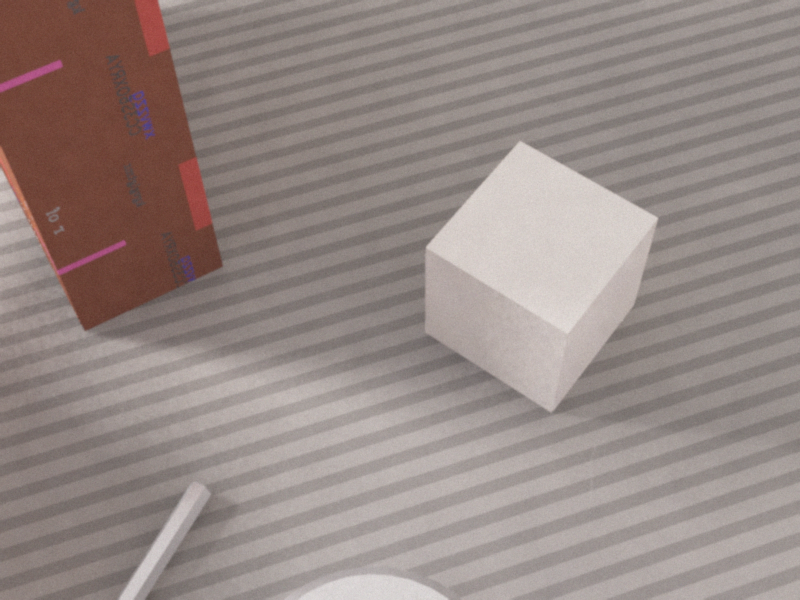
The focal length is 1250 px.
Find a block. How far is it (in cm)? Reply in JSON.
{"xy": [535, 273], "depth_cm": 42.3}
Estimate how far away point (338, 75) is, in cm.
54.8
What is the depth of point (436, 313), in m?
0.46
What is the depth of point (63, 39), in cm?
36.4
